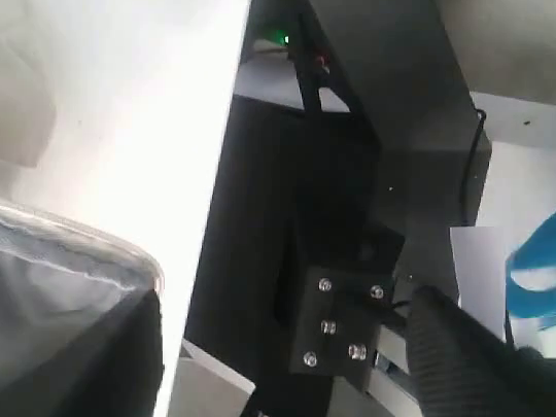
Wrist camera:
How far from the camera would you say the screwed black plate at (343, 324) is (cm)? -> 33.2
What is the depth value of point (158, 85) (cm)? -> 29.5
60 centimetres: is point (209, 91) farther than that from the camera? Yes or no? -> no
distance from camera to point (90, 38) (cm)? -> 28.0
What's the camera's distance to point (546, 37) (cm)? -> 139.7
Estimate the depth separation of point (49, 178) relative to point (140, 278). Measure in cm. -> 8.1
What is the distance between the camera and point (314, 134) (cm)? -> 57.1
